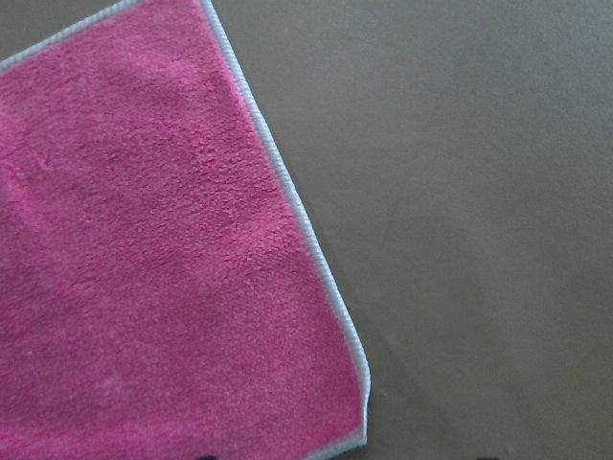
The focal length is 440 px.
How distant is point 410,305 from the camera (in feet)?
0.657

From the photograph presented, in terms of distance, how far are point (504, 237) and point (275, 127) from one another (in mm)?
117

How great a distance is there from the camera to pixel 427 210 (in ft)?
0.665

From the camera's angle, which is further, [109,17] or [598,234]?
[109,17]

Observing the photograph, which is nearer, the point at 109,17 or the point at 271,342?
the point at 271,342

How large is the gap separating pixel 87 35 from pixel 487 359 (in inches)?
9.86

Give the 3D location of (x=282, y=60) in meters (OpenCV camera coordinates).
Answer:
(-0.013, -0.082, 0.216)

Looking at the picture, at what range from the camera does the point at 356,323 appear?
0.664ft

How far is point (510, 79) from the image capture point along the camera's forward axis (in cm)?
20.3

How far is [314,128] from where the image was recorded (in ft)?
0.694

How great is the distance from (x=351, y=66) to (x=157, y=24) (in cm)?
10.1

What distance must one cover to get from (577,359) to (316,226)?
127mm

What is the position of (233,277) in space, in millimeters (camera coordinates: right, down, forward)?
(-35, 23, 209)

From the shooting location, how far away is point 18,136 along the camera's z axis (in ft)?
0.745

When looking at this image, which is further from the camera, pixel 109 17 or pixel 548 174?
pixel 109 17

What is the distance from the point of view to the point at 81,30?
229 mm

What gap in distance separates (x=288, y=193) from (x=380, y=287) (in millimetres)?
61

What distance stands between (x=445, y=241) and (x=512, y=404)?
76mm

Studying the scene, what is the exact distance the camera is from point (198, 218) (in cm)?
21.3

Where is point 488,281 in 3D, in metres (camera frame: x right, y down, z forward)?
(0.081, 0.023, 0.197)

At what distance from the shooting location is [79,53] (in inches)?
8.96
